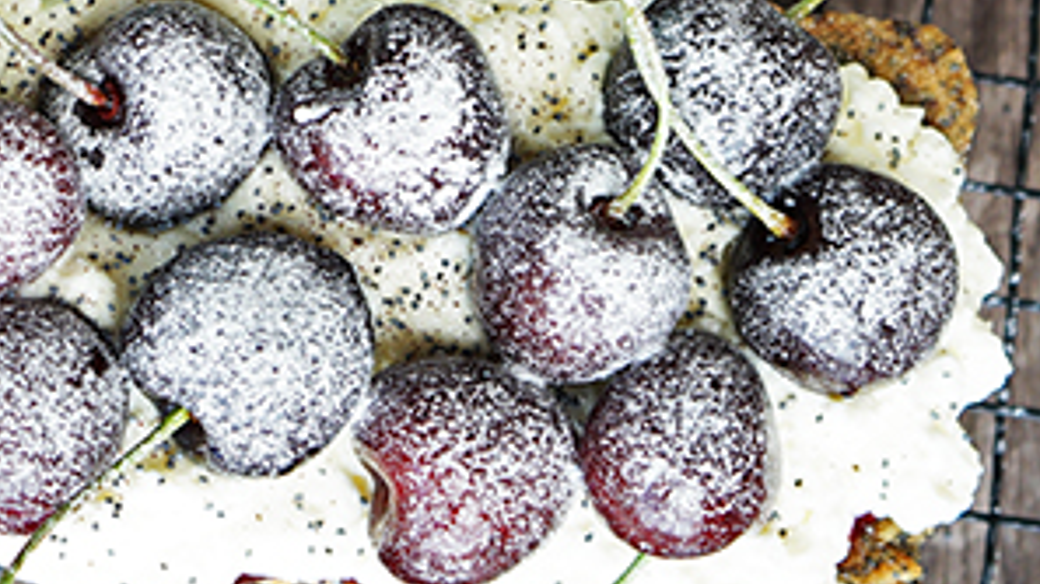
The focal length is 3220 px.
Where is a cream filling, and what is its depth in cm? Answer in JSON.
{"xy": [173, 494], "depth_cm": 38.0}
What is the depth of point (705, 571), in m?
0.383
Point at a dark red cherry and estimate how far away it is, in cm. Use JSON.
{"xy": [253, 347], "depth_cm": 36.4}
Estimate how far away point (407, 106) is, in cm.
36.9
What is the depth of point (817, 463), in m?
0.381
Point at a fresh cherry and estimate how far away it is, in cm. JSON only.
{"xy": [576, 267], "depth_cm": 36.9}
